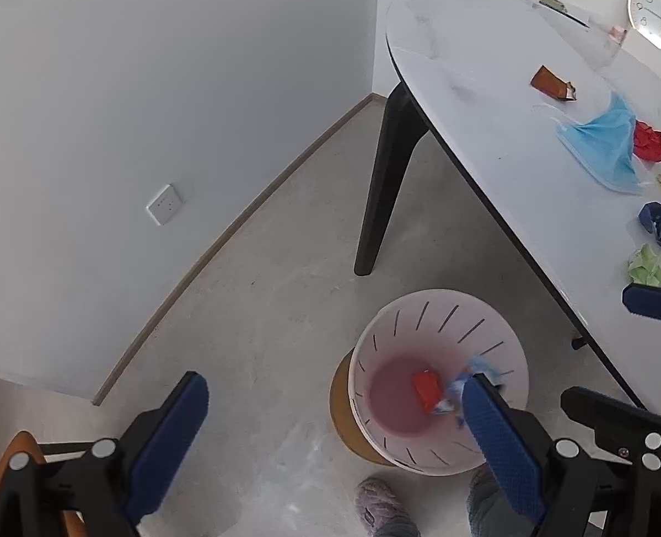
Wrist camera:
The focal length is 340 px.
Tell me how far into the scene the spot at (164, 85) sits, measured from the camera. The depth is 59.5 centimeters.
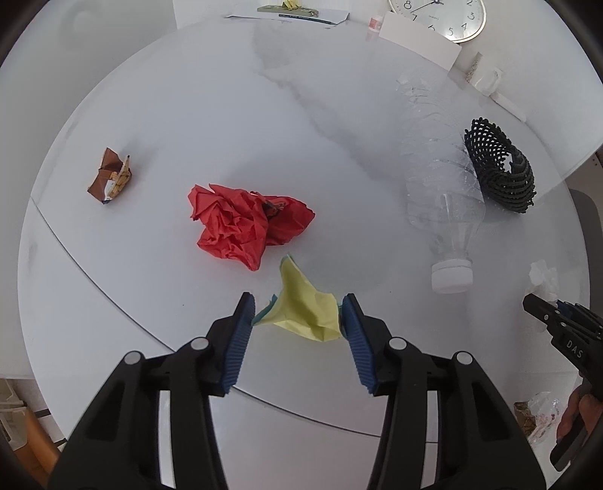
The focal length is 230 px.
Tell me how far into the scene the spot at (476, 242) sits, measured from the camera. The depth is 18.5 centimeters.
